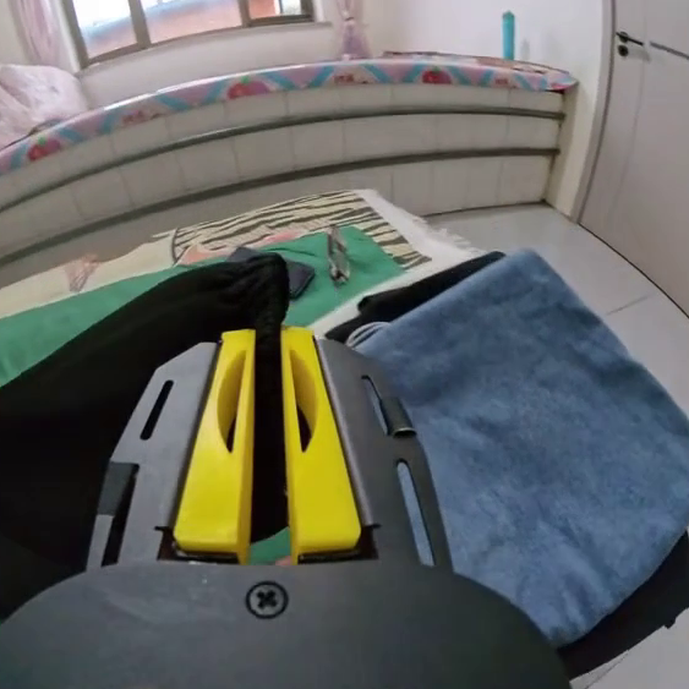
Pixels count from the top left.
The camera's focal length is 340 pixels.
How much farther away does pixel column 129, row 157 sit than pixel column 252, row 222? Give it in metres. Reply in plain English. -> It's 0.173 m deeper.
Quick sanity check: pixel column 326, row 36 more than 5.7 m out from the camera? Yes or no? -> no
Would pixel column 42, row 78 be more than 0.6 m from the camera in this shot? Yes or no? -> yes
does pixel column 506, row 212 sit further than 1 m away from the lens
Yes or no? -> yes
